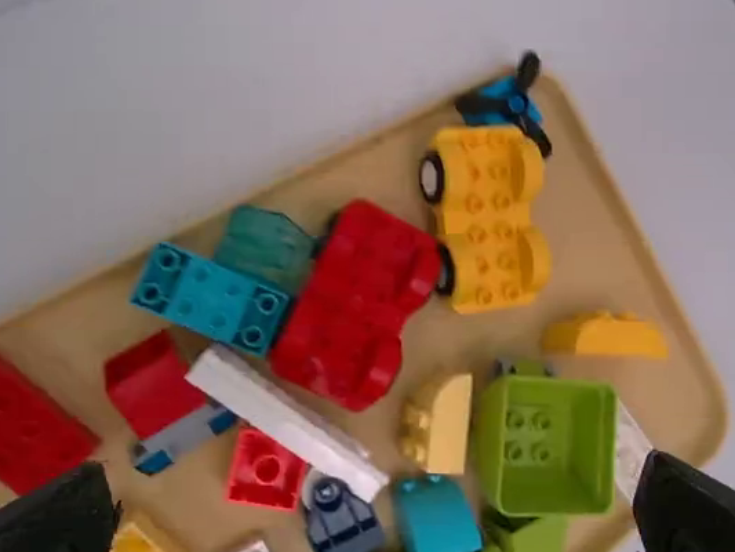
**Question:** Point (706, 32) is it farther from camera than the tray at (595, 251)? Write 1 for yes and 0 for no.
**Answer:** 1

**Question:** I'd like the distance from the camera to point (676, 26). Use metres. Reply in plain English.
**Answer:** Point (676, 26) lies at roughly 0.379 metres from the camera.

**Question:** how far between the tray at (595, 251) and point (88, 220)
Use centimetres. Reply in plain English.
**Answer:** Taking depth into account, the tray at (595, 251) and point (88, 220) are 28.5 centimetres apart.

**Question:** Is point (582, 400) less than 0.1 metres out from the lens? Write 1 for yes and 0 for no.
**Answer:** 0

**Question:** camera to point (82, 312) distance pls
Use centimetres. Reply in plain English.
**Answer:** Measured from the camera, point (82, 312) is 25.2 centimetres away.

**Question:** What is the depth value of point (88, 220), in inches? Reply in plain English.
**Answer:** Point (88, 220) appears at a camera distance of 10.3 inches.

